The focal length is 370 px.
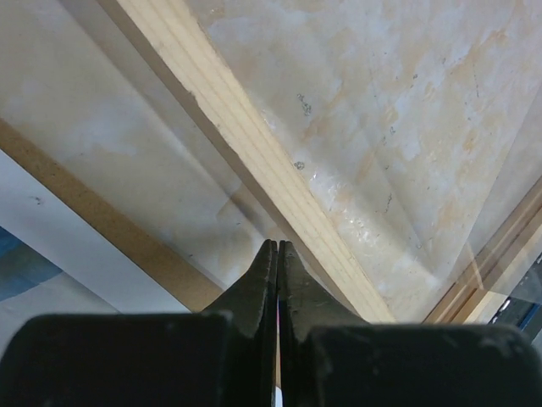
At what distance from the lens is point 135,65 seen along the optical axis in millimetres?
114

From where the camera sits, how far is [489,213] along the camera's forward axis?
0.881 feet

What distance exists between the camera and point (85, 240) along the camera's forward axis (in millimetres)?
119

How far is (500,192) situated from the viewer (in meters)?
0.27

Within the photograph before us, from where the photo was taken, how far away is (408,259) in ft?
0.76

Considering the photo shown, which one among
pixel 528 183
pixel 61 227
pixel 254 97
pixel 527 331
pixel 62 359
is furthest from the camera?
pixel 527 331

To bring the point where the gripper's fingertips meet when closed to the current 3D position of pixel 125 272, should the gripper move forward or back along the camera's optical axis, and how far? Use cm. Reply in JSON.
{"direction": "back", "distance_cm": 1.8}

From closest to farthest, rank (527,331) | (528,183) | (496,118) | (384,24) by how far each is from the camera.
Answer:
(384,24) → (496,118) → (528,183) → (527,331)

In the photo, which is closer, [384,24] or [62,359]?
[62,359]

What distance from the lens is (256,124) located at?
0.12 metres

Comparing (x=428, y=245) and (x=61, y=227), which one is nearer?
(x=61, y=227)

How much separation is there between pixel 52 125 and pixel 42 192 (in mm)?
20

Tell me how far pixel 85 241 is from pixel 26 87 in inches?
1.90

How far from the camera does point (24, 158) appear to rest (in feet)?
0.34

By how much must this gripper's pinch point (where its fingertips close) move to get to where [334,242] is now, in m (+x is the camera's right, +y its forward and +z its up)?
(0.024, 0.008, 0.003)

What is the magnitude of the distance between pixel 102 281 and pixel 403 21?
166 mm

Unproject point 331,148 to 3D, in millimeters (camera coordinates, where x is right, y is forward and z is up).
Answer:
(28, 167, 25)

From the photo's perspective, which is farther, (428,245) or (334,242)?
(428,245)

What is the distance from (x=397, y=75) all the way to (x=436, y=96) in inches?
1.37

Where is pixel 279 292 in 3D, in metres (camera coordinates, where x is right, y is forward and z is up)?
(0.002, 0.096, -0.023)

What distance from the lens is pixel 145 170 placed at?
0.13 meters

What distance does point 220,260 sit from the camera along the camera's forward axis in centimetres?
15.5

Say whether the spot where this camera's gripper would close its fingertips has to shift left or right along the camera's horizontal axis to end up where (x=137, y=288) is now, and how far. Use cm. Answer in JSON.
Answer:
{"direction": "left", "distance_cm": 5.2}

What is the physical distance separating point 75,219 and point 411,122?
6.33 inches

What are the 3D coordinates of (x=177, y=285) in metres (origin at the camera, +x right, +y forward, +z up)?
(-0.037, 0.147, -0.033)

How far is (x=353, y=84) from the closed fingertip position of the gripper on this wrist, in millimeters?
80

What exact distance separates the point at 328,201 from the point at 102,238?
10.1cm
